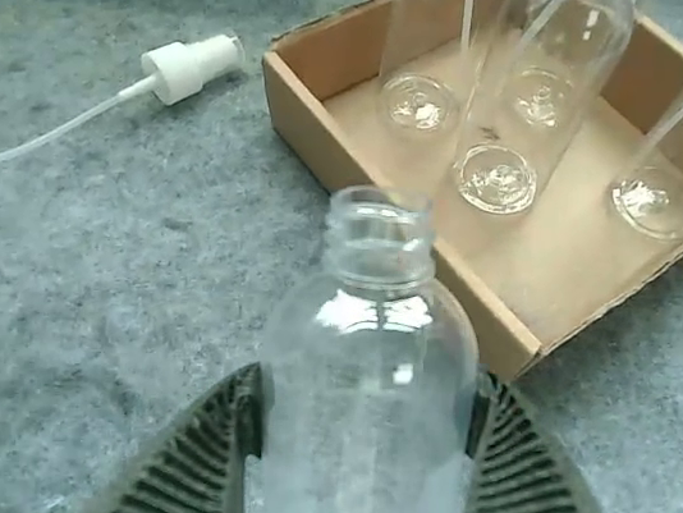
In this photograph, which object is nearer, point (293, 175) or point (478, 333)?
point (478, 333)

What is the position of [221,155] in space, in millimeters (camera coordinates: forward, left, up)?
(254, 52, 44)

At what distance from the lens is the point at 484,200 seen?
248 millimetres

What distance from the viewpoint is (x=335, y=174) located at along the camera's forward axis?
227 millimetres

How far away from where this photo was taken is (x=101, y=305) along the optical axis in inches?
8.53

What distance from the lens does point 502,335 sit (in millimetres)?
181

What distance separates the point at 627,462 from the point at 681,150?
0.461 feet

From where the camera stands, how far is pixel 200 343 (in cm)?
21.2

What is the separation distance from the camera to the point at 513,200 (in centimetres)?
24.9

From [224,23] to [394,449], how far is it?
9.77 inches

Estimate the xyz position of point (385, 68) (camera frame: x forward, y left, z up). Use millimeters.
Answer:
(274, -21, 89)

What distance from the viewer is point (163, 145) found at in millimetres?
255

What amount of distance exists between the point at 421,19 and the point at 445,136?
54 mm

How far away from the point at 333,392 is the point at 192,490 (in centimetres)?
3.2

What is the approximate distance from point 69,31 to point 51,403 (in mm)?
182

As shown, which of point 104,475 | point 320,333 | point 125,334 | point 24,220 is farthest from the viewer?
point 24,220

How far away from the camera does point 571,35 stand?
0.18 metres

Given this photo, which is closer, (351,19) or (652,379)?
(652,379)

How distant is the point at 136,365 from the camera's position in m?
0.21

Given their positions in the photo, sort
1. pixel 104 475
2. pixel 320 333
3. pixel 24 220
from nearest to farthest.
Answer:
1. pixel 320 333
2. pixel 104 475
3. pixel 24 220

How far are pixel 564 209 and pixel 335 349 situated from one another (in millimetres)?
176

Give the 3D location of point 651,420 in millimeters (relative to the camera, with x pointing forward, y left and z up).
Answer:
(208, -114, -60)

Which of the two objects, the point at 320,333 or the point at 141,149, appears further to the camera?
the point at 141,149
